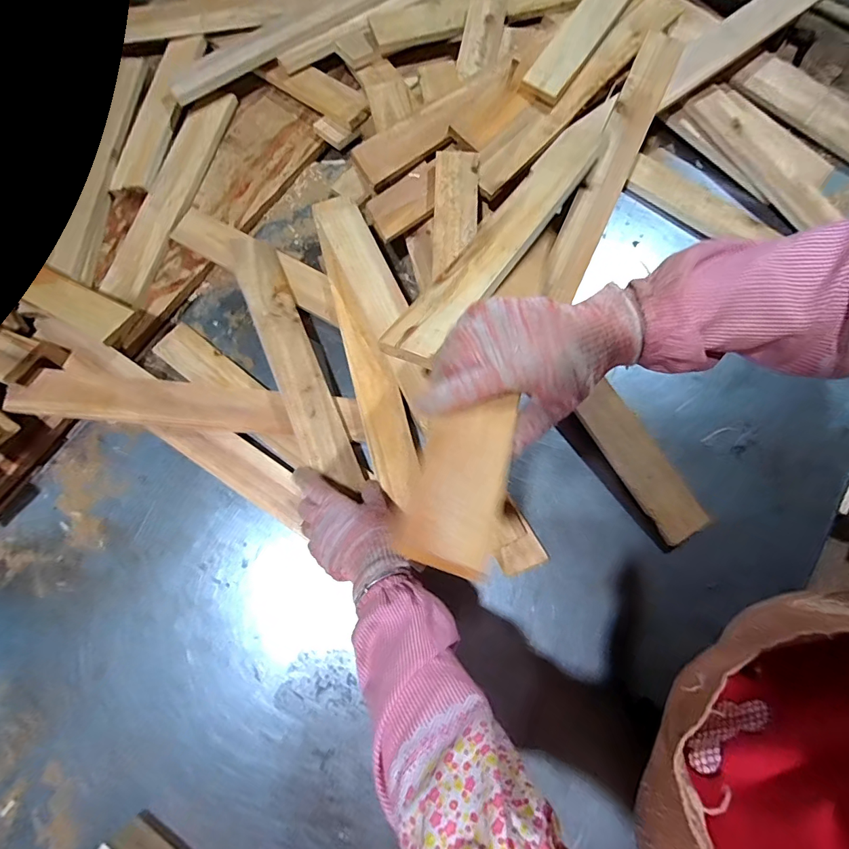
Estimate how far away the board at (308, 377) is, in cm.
56.3
